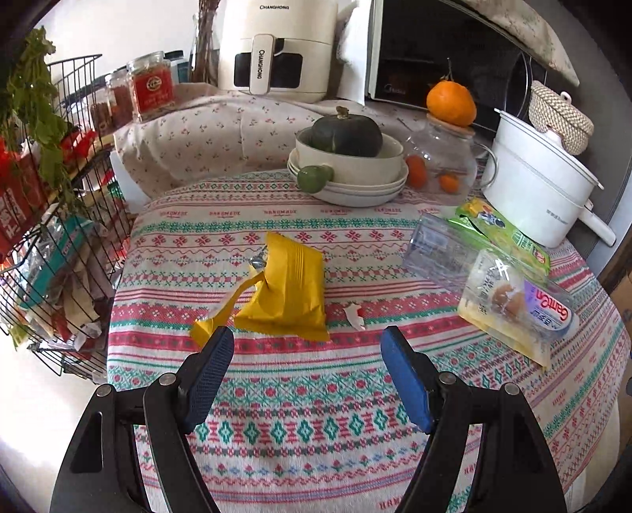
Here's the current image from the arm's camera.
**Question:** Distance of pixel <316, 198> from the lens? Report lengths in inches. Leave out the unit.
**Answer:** 12.6

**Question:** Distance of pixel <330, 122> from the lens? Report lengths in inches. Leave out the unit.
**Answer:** 11.0

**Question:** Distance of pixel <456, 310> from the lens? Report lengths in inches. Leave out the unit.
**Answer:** 8.3

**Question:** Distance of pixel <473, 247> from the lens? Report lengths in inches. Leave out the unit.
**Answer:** 7.9

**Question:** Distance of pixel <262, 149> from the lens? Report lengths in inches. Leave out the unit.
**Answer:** 15.0

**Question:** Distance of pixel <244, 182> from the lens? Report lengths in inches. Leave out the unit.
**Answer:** 13.5

